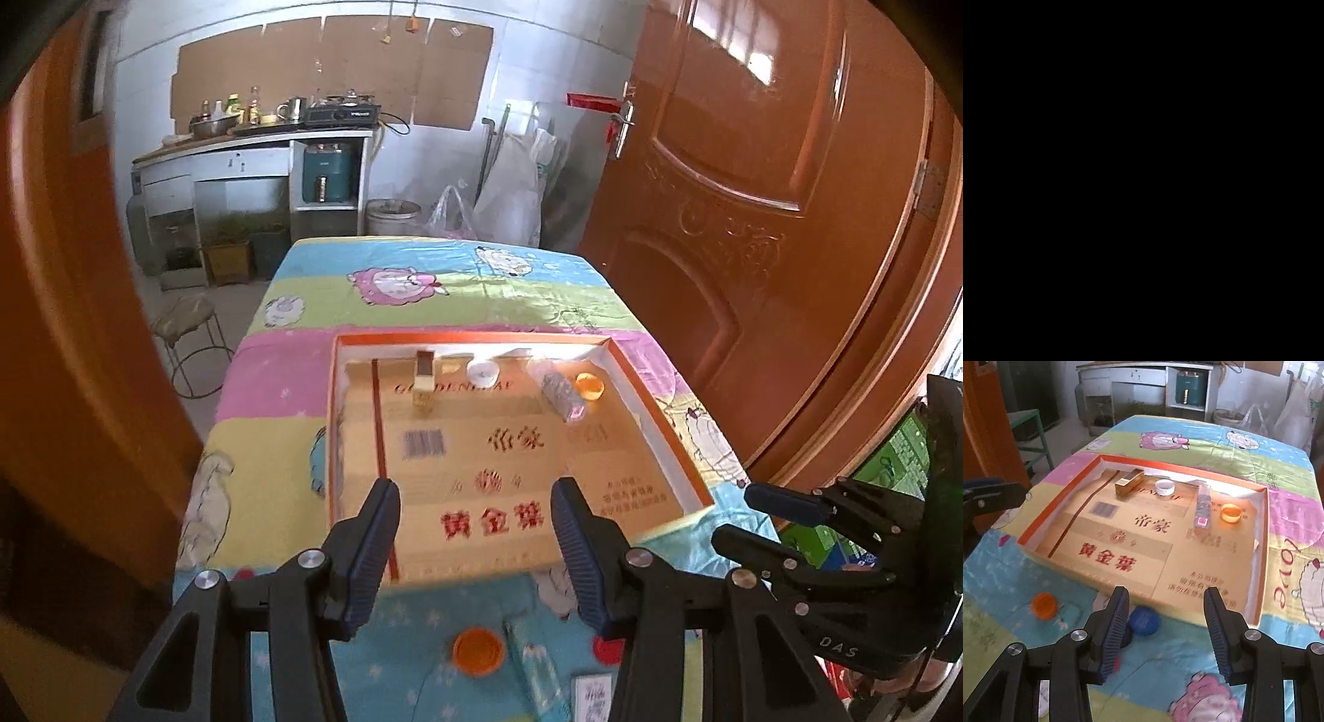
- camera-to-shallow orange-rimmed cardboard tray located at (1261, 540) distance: 26.0 centimeters
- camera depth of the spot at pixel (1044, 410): 220.4 centimeters
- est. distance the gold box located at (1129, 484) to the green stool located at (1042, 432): 151.4 centimeters
